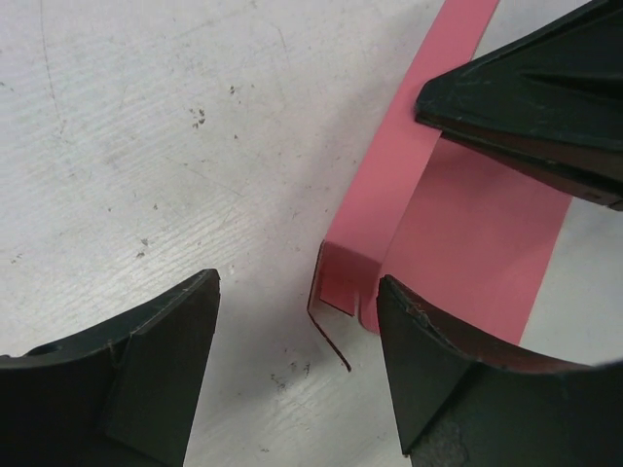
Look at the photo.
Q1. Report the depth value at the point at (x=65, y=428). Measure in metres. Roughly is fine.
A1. 0.06 meters

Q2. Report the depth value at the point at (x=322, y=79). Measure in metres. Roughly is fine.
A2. 0.23 meters

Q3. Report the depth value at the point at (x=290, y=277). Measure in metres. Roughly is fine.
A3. 0.21 meters

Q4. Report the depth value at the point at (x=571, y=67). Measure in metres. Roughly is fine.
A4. 0.12 meters

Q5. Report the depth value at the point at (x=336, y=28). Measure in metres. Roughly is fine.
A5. 0.24 meters

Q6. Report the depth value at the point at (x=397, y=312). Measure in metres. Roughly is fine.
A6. 0.11 meters

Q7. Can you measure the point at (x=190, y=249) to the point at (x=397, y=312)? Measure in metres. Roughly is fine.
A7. 0.13 meters

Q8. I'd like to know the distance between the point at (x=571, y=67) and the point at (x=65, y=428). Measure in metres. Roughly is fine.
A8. 0.16 meters

